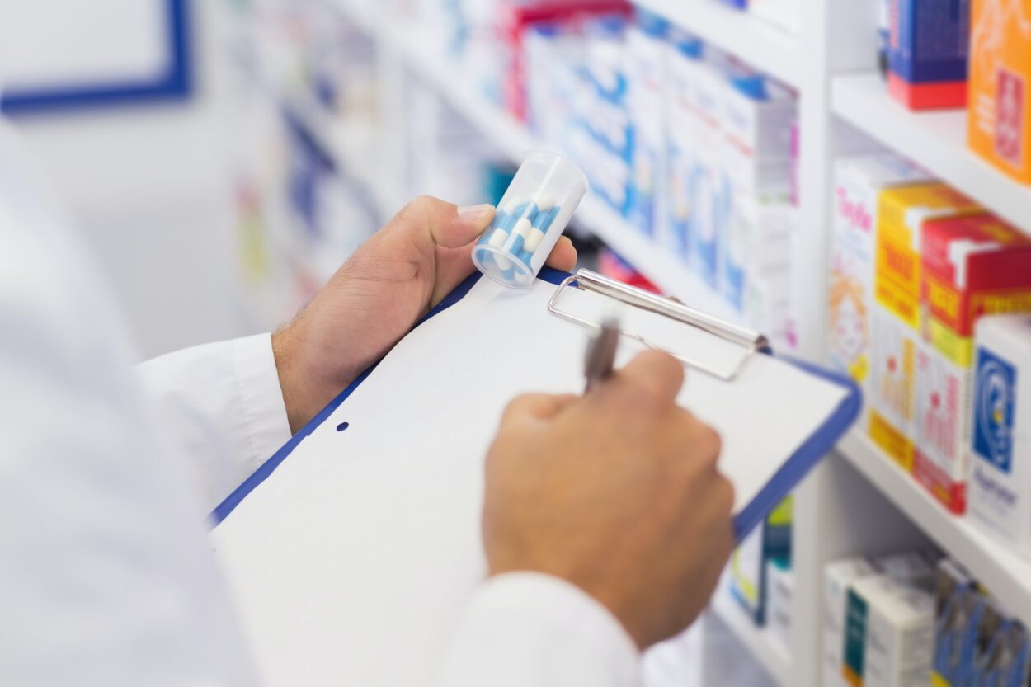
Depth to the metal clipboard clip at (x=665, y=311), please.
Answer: 94.5 centimetres
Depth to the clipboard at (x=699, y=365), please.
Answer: 91.5 centimetres
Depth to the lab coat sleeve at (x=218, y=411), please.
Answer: 103.2 centimetres
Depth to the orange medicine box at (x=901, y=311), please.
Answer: 101.3 centimetres
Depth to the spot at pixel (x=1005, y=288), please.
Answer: 95.3 centimetres
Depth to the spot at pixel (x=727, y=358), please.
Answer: 91.5 centimetres
